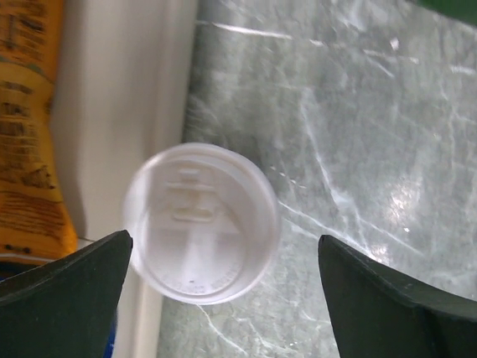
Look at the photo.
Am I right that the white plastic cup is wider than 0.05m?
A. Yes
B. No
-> A
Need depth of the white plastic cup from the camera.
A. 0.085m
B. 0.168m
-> B
